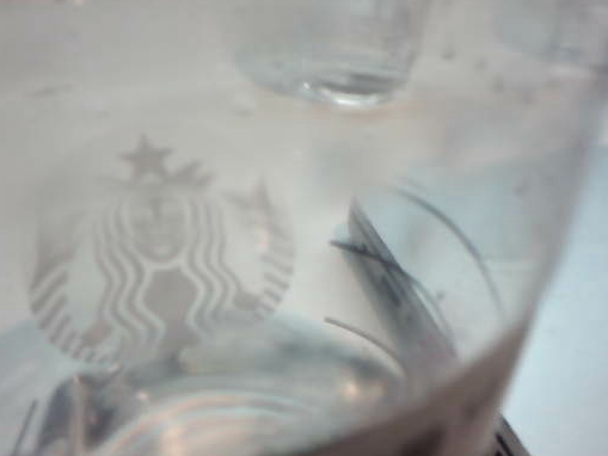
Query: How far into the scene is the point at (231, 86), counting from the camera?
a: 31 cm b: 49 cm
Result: a
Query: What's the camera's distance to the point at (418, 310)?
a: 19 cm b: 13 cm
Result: a
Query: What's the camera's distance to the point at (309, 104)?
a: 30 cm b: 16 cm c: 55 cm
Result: a
